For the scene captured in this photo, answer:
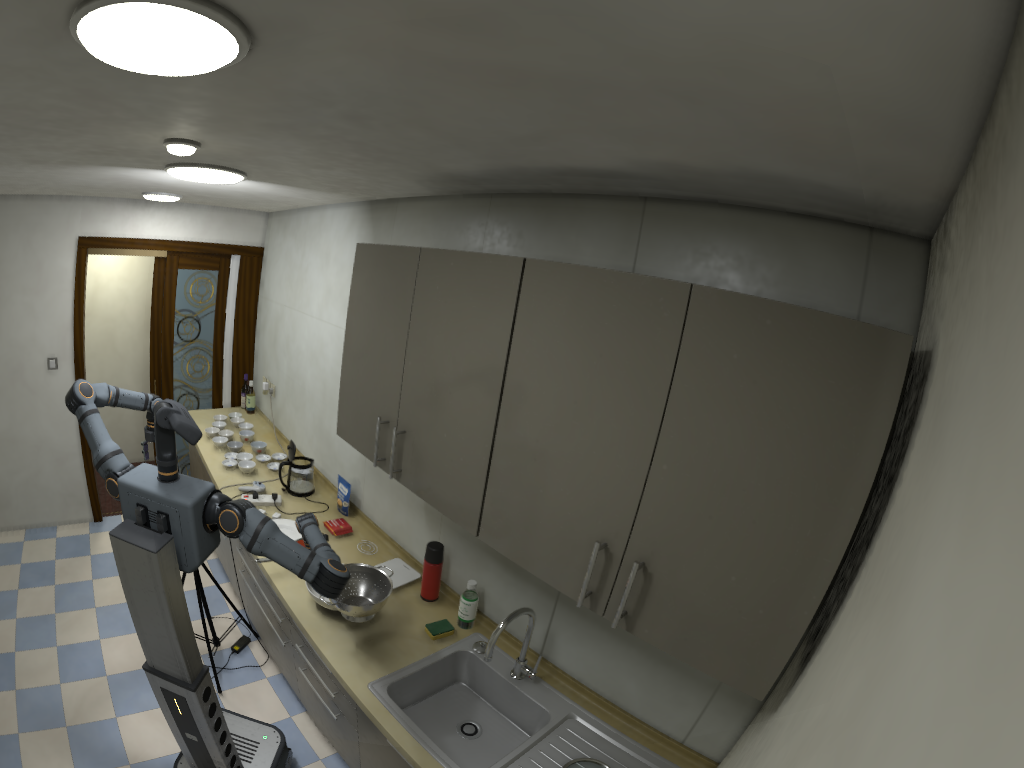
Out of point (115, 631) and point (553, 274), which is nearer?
point (553, 274)

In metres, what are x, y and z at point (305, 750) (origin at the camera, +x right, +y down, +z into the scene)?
(-0.970, 1.722, 1.588)

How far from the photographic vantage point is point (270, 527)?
1.065 meters

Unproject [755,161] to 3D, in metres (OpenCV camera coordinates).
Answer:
(0.427, -0.390, 0.685)

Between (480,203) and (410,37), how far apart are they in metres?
1.135

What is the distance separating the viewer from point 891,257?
76.4cm

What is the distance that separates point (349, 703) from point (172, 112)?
1.866 meters

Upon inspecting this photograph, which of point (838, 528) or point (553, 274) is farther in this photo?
point (553, 274)

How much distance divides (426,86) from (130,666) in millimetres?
2941

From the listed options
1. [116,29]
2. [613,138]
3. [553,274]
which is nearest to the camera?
[116,29]

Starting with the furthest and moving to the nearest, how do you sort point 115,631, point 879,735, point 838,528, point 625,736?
1. point 115,631
2. point 625,736
3. point 838,528
4. point 879,735

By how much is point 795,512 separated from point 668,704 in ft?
2.984

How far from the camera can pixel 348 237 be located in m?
2.253

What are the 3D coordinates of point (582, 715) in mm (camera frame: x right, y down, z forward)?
(230, 1083, 1261)

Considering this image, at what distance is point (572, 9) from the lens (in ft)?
1.231

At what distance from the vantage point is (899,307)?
763 millimetres

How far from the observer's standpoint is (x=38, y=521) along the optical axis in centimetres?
219.1

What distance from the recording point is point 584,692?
4.434 ft

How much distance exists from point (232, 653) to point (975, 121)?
10.648ft

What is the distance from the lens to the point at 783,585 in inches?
26.50

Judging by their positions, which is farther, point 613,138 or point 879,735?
point 613,138

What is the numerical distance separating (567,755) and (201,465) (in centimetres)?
288.7

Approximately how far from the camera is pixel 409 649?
1.456m
